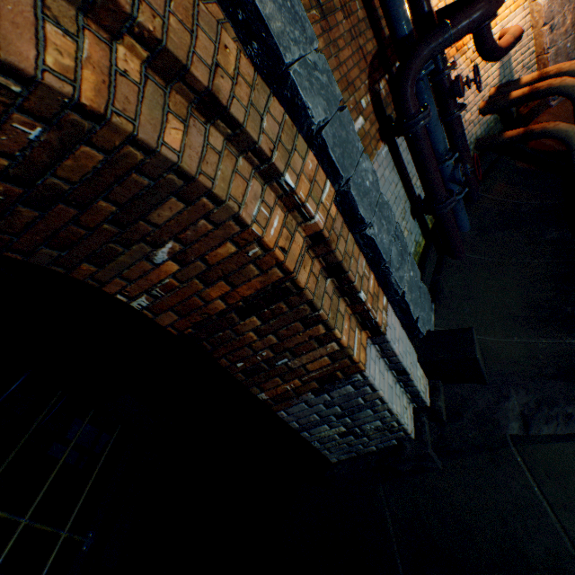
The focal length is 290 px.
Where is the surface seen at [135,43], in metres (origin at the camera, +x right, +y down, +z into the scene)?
(-0.50, -0.80, 0.94)

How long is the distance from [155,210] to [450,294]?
343cm

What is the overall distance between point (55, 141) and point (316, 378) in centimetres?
190

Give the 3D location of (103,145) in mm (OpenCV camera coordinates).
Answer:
(-592, -459, 926)

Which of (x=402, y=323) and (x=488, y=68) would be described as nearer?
(x=402, y=323)

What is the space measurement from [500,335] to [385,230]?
1786mm

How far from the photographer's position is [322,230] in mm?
1668

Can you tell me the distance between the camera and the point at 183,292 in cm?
159

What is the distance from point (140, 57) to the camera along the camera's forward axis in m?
0.98

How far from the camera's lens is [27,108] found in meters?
0.77

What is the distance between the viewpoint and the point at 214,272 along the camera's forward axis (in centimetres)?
152

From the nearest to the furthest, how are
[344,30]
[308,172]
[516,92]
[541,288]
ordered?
1. [308,172]
2. [344,30]
3. [541,288]
4. [516,92]

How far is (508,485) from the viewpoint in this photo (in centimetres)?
235

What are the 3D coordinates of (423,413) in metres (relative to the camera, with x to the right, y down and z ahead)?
(1.27, 1.18, 2.69)

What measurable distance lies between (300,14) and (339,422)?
3.01 m

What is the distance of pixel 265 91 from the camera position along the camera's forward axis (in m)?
1.44

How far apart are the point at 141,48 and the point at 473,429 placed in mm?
3254

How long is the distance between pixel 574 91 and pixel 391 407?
4.69 m

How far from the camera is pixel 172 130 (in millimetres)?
1061

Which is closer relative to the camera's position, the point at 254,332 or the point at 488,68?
the point at 254,332

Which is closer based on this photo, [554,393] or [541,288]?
[554,393]

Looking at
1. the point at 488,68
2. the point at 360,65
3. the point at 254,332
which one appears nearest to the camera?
the point at 254,332

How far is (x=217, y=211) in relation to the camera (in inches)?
49.9
